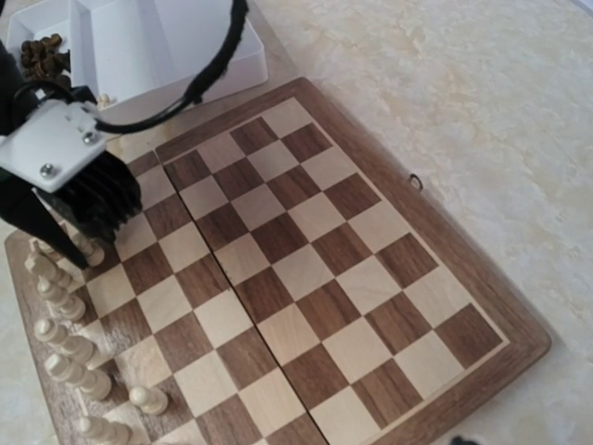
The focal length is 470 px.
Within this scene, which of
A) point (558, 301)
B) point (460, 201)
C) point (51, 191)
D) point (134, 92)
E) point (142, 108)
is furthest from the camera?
point (134, 92)

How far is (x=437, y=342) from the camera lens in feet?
0.87

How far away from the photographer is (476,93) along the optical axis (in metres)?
0.40

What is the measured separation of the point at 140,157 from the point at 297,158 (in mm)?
129

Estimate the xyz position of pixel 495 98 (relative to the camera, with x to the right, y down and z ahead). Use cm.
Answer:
(18.1, -11.1, 39.6)

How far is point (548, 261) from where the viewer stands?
0.31m

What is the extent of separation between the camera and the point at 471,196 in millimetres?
346

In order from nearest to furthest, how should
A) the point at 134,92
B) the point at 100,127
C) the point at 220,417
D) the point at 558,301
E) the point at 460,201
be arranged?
1. the point at 100,127
2. the point at 220,417
3. the point at 558,301
4. the point at 460,201
5. the point at 134,92

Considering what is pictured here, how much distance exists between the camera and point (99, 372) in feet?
0.89

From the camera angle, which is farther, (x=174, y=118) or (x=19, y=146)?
(x=174, y=118)

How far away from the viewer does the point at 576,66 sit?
409 mm

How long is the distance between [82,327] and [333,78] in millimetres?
303

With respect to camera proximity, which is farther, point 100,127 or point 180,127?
point 180,127

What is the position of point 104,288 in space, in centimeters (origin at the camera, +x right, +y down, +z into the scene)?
(-13.0, 4.5, 31.2)

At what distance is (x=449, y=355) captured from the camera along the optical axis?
261 millimetres

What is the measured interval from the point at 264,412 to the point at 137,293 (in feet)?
0.39

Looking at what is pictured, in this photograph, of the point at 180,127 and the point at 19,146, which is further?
the point at 180,127

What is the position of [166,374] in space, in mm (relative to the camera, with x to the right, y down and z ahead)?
(-77, 92, 275)

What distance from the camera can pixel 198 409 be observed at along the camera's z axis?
262 millimetres

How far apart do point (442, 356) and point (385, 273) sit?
0.206 feet

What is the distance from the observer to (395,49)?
0.44m

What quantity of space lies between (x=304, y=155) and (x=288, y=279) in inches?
4.02

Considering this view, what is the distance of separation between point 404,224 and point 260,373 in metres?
0.13
